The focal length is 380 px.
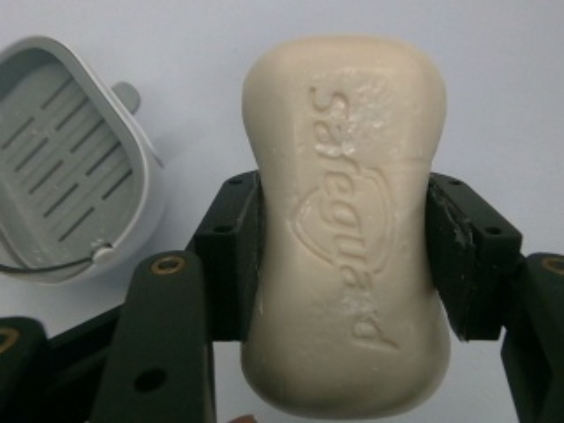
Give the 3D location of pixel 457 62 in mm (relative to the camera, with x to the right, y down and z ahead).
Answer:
(114, -97, 238)

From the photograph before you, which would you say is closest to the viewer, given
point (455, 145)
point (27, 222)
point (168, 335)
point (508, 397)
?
point (168, 335)

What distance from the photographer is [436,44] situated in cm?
24.3

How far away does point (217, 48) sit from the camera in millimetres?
256

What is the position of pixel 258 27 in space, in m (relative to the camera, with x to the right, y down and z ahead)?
(-0.015, -0.123, 0.258)

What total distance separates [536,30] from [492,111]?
0.234 ft

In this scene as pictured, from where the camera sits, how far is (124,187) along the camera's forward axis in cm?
19.0

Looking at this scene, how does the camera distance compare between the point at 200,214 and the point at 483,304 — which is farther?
the point at 200,214

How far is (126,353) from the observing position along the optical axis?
5.6 cm

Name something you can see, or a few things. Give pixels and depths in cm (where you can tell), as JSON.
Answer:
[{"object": "cream soap bar", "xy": [344, 291]}, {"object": "empty grey soap dish", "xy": [41, 177], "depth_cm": 20.6}]

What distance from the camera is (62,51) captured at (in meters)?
0.198

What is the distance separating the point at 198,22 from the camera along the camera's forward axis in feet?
0.861

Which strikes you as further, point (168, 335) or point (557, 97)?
point (557, 97)

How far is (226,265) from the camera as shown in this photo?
0.079 meters

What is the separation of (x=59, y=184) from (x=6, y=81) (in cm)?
6.1

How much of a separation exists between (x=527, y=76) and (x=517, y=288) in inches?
8.72

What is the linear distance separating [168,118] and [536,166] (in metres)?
0.226

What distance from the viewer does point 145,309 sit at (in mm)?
65
